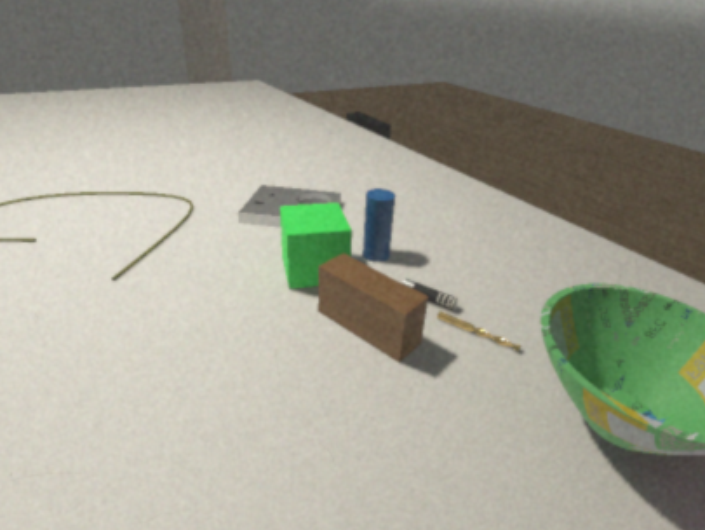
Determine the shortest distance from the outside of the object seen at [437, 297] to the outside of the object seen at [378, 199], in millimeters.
41
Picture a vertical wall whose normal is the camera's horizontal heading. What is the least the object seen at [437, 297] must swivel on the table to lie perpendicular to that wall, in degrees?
58
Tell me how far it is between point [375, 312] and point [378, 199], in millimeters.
112
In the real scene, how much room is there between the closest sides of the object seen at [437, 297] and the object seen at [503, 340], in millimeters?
8
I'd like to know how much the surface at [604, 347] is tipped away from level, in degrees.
54
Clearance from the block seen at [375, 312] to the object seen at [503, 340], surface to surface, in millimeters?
29
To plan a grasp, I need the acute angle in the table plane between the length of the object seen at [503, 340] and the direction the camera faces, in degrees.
57
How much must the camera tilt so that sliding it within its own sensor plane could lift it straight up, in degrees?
33
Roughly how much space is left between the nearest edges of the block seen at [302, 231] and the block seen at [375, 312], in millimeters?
17
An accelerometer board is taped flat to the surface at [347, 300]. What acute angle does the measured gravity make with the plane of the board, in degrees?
0
